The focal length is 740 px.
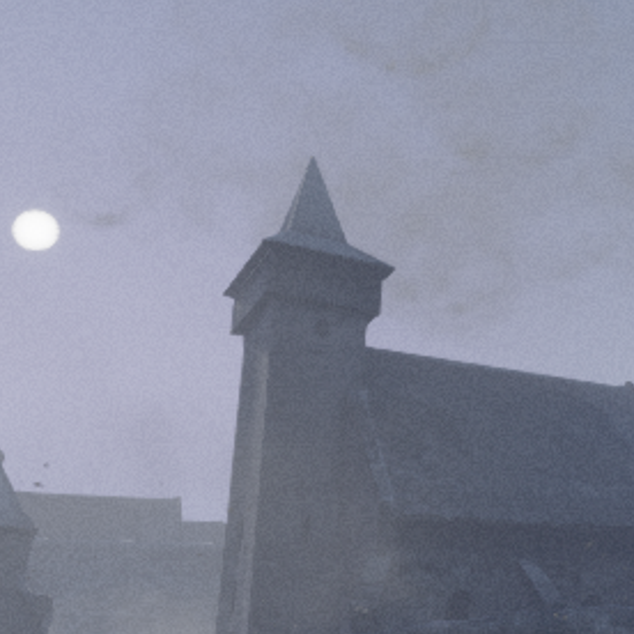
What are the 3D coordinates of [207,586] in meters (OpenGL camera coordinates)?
(-5.40, -14.91, -42.35)

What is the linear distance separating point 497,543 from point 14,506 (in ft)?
51.2

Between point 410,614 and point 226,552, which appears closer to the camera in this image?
point 410,614

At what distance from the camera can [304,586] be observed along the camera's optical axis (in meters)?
20.1

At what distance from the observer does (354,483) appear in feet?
67.9

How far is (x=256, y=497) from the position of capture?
20.8 meters

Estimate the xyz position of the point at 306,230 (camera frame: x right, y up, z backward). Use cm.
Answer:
(-8, 280, -2508)

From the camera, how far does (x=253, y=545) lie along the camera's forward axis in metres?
20.1

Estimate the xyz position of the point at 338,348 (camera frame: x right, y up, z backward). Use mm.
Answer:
(913, -1046, -23035)

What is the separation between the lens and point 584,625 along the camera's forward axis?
1490cm

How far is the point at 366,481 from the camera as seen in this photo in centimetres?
1993

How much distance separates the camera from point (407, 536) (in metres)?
18.9

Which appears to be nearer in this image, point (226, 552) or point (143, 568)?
point (226, 552)

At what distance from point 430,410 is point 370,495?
15.4ft

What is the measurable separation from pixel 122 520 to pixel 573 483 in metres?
40.8

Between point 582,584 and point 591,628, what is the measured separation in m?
5.57

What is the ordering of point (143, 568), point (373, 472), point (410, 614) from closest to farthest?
point (410, 614), point (373, 472), point (143, 568)

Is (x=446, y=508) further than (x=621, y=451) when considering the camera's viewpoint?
No

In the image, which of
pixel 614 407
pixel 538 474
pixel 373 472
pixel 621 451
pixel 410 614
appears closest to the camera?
pixel 410 614

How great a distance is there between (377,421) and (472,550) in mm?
4652

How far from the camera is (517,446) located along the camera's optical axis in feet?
75.2

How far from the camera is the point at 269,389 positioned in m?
21.8

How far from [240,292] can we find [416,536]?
1087 centimetres
